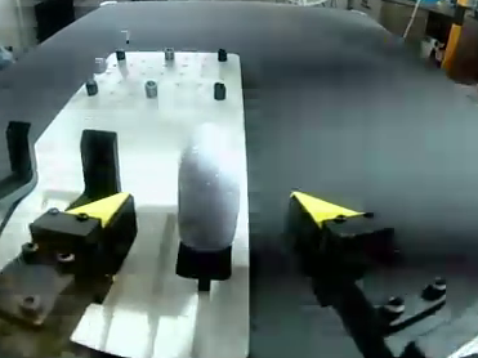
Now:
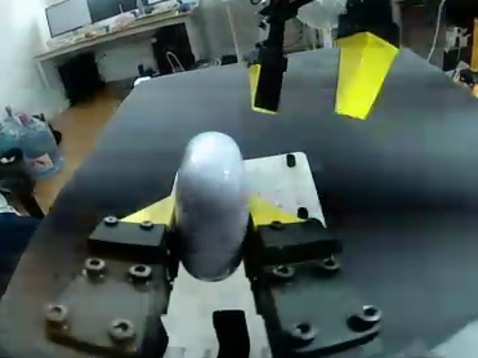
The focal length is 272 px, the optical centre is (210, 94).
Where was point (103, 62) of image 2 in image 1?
[81, 7]
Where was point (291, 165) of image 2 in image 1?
[222, 60]
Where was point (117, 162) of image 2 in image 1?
[61, 50]
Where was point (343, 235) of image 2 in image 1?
[261, 119]
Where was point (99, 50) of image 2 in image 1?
out of view
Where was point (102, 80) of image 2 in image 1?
hidden
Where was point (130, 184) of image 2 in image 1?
[66, 64]
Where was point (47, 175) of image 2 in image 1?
hidden
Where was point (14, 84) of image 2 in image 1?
out of view
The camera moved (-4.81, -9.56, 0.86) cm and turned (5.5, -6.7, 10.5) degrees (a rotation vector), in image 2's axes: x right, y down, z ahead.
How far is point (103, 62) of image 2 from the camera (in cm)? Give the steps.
Match in image 1: (81, 7)
Lens distortion: too large to triangulate
Estimated depth ~ 299.5 cm
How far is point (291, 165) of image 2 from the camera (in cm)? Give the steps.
Match in image 1: (222, 60)
Lens distortion: too large to triangulate
Estimated depth ~ 28.9 cm
